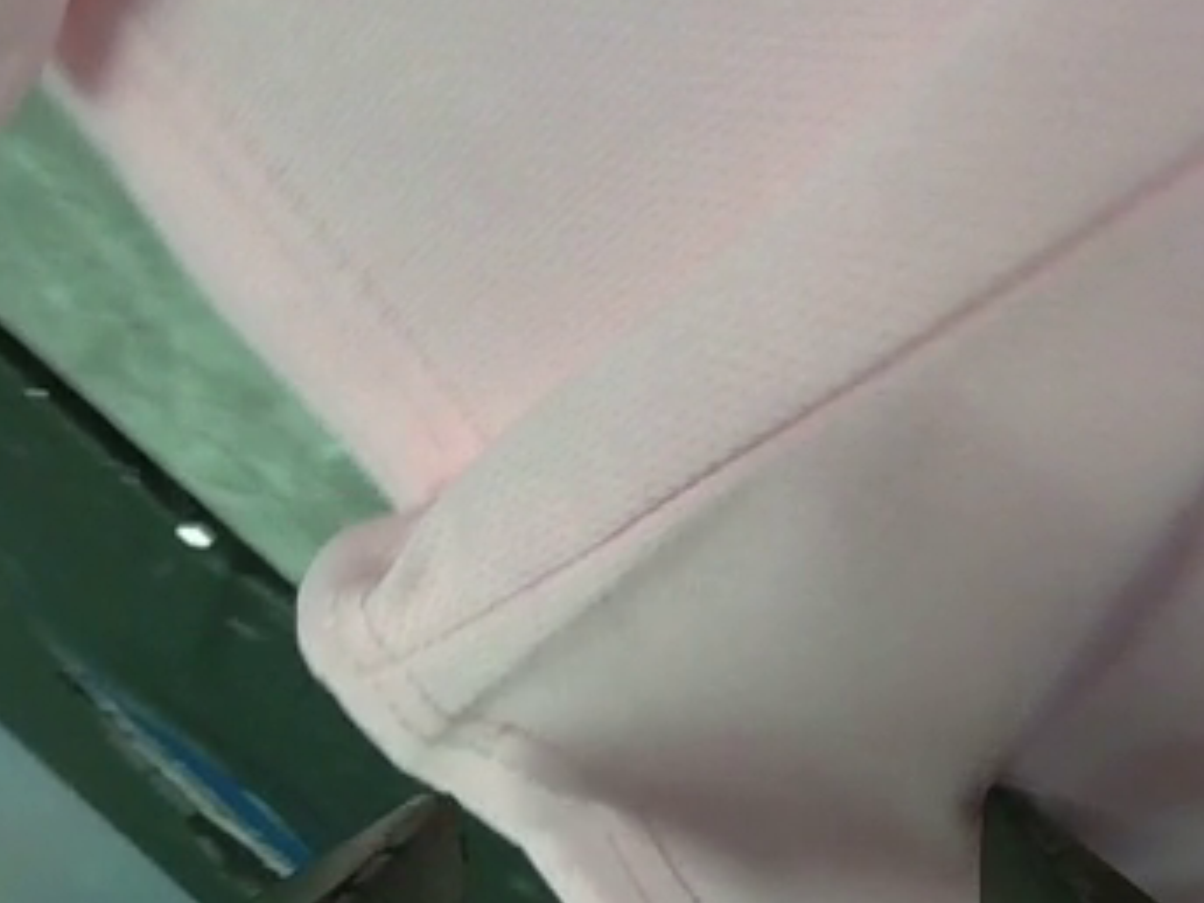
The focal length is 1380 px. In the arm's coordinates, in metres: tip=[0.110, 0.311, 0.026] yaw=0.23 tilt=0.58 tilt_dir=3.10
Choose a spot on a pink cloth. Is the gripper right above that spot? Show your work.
Pink cloth: at (1188, 334)
Going straight down, the gripper lands at: (753, 791)
Gap right in the image ≈ 0.034 m
Gap up in the image ≈ 0.061 m
Image right, in the arm's axes = (cos(yaw), sin(yaw)) = (cos(0.23), sin(0.23)) = (0.974, 0.228)
Image up, in the arm's axes = (-sin(yaw), cos(yaw)) = (-0.228, 0.974)
Move = gap right × image right + gap up × image up = 0.034 × (0.974, 0.228) + 0.061 × (-0.228, 0.974) = (0.019, 0.067) m
New position = tip + move = (0.110, 0.311) + (0.019, 0.067) = (0.129, 0.378) m
Distance to move = √(0.019² + 0.067²) = 0.070 m
Lined up (within 0.02 m)? 0.070 ≥ 0.02, so no
